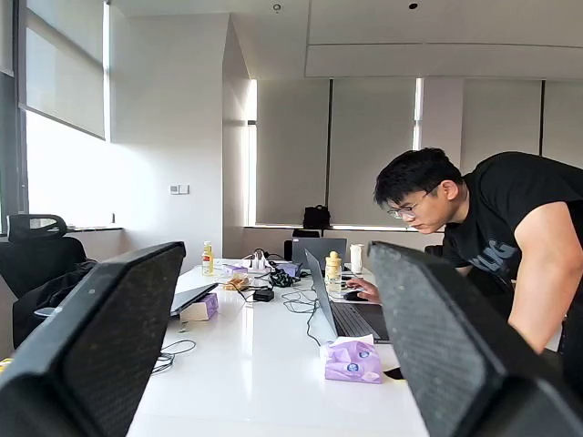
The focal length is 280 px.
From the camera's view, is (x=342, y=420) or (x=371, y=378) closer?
(x=342, y=420)

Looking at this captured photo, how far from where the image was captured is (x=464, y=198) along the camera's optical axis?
810 mm

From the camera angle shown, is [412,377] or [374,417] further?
[374,417]

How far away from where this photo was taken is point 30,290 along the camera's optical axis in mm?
1353

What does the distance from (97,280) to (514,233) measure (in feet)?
2.868

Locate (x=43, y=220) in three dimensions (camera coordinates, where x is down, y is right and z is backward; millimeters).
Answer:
(-76, -1343, -1553)

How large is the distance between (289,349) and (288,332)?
9.6 cm

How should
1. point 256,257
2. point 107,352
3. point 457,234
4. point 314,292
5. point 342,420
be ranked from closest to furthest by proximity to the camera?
point 107,352 < point 342,420 < point 457,234 < point 314,292 < point 256,257

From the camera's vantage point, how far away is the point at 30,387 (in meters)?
0.047

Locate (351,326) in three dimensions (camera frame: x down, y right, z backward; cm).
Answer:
(28.2, 21.0, -84.6)

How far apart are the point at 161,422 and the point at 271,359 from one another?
10.92 inches

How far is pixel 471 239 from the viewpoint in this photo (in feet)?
2.734

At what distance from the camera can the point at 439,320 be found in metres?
0.065

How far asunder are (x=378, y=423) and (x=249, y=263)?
1.192 m

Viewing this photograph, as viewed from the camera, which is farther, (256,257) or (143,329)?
(256,257)

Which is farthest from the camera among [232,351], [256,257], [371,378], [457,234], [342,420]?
[256,257]

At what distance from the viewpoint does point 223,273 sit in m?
1.500

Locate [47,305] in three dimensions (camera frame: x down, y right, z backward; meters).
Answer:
(0.329, -1.083, -1.274)

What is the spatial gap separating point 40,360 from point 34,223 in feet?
6.455

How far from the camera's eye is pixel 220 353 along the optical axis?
0.693m

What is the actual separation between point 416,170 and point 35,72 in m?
2.263

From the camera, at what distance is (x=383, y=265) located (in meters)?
0.092

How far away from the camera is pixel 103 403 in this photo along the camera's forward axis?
6.2 cm
